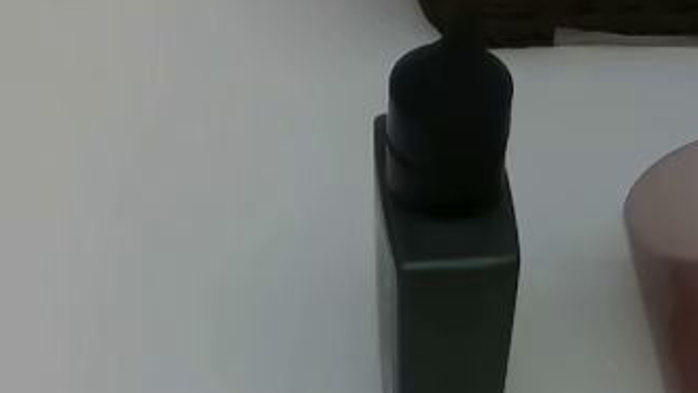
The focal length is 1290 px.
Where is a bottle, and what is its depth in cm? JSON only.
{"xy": [440, 139], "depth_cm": 30.8}
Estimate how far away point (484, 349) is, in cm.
35.9
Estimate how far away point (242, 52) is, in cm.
53.5
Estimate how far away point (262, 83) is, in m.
0.53
